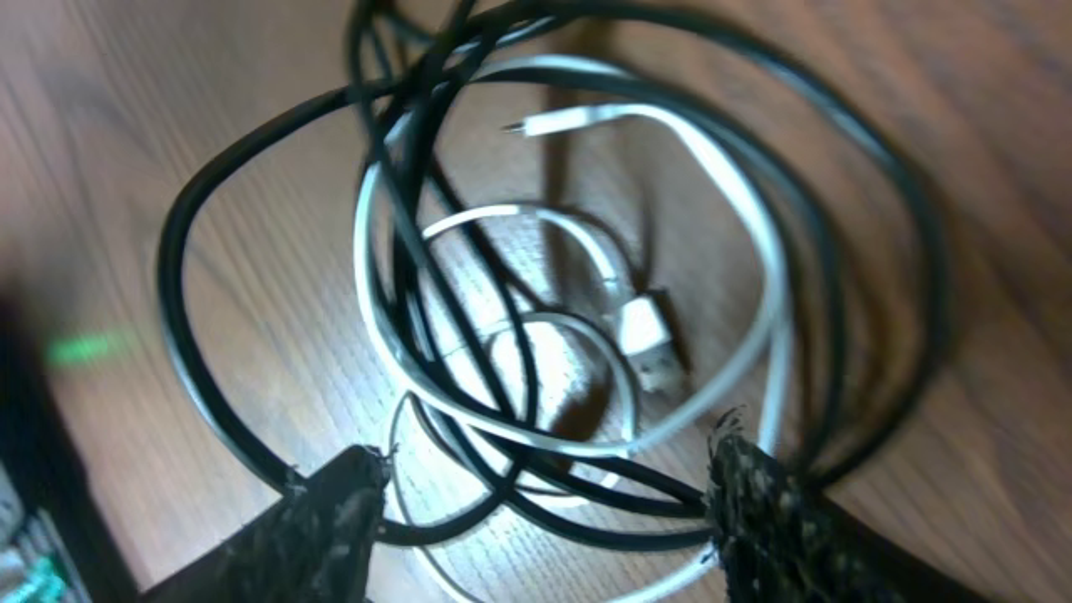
Question: How much length does the plug at [642, 329] have?
A: 30 mm
B: 59 mm
Answer: A

